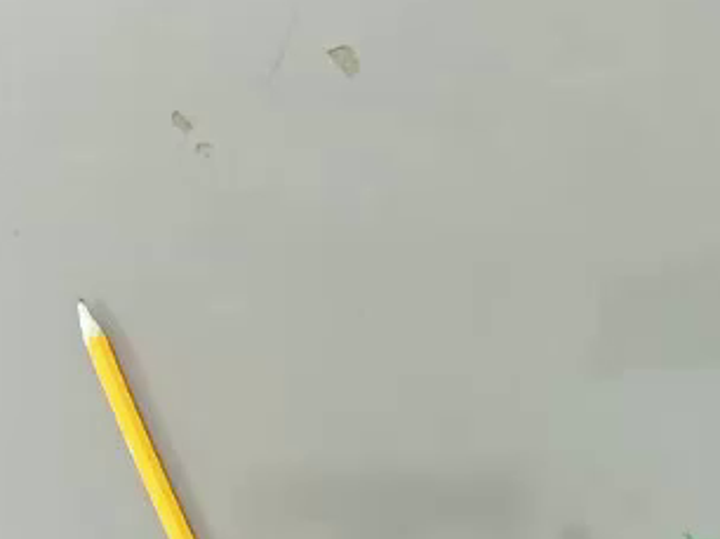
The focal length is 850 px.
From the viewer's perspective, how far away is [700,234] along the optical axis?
0.791 ft

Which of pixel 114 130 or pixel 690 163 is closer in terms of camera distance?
pixel 690 163

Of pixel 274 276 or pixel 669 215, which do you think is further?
pixel 274 276

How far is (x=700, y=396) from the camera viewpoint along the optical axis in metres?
0.232

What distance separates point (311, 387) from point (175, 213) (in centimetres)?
7.5

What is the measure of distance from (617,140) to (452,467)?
111 millimetres

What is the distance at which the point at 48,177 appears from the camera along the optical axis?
29.2cm

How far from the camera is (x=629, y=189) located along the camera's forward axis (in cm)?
24.8

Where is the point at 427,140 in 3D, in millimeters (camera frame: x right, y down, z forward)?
(21, -41, 265)

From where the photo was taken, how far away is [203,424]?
26.2 centimetres

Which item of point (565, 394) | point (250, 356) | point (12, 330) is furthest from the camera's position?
point (12, 330)

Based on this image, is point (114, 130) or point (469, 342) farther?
point (114, 130)

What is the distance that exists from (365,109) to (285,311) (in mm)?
69

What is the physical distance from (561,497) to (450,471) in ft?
0.109

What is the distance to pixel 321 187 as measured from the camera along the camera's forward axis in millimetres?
269

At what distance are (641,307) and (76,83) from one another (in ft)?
0.688

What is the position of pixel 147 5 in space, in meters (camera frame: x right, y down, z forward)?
(-0.078, -0.097, 0.297)

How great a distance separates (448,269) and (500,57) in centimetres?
7.1

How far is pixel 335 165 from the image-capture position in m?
0.269

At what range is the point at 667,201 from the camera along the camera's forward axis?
0.804ft

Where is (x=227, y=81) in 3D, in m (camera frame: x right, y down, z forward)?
(-0.045, -0.064, 0.284)

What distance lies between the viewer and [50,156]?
0.294m

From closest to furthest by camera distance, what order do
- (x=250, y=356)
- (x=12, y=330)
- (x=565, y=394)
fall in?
(x=565, y=394)
(x=250, y=356)
(x=12, y=330)
